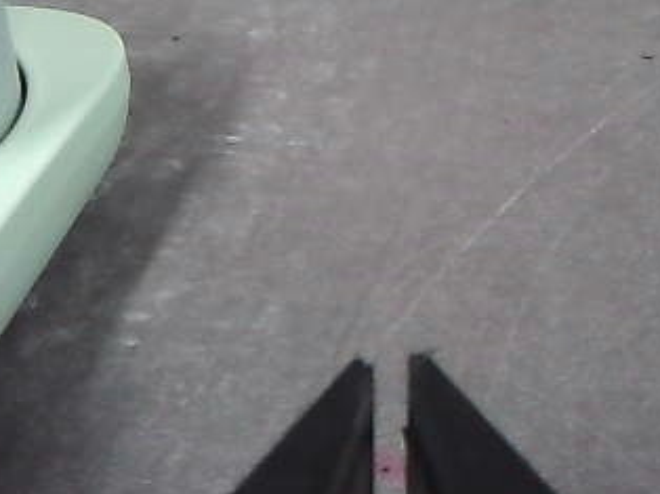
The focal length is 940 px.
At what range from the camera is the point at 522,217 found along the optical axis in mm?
340

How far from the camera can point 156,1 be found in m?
0.493

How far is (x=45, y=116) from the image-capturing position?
0.974 feet

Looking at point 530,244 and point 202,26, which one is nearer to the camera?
point 530,244

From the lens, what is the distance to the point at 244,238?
1.107 feet

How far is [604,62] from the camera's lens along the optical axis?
427 mm

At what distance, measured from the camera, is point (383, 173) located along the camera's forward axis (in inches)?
14.36

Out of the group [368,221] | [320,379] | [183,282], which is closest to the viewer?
[320,379]

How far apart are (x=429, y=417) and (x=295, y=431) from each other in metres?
0.015

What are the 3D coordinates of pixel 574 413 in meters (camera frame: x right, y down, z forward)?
(0.070, 0.047, 0.271)

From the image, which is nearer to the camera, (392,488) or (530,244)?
(392,488)

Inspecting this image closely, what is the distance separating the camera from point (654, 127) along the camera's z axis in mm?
383

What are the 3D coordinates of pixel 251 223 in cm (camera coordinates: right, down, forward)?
(-2.8, -0.8, 34.4)

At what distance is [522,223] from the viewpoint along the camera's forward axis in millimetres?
338

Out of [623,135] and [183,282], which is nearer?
[183,282]

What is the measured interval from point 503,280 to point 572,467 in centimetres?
7.5

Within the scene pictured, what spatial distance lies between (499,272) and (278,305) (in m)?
0.075

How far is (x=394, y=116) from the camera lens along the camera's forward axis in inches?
15.65

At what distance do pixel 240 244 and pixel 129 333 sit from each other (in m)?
0.052

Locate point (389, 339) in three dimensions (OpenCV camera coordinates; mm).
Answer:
(19, 29, 296)

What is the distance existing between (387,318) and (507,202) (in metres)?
0.075

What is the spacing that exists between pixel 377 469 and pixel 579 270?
10.5 cm

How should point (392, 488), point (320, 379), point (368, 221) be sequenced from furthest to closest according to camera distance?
point (368, 221) > point (320, 379) > point (392, 488)
